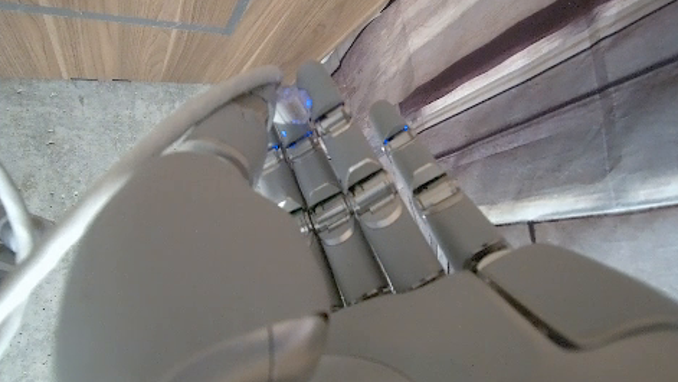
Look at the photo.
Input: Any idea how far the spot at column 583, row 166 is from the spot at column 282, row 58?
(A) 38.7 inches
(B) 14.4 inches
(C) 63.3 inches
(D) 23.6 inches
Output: (D) 23.6 inches
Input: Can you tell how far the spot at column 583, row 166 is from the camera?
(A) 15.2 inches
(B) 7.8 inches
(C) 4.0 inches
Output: (A) 15.2 inches
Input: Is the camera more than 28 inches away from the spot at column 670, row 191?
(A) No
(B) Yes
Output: (A) No
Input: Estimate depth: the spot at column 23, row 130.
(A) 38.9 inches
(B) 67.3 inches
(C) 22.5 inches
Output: (C) 22.5 inches
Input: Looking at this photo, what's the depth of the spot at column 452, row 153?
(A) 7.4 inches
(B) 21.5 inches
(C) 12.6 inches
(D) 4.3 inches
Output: (B) 21.5 inches
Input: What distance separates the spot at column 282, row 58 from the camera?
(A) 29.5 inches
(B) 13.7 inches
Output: (A) 29.5 inches
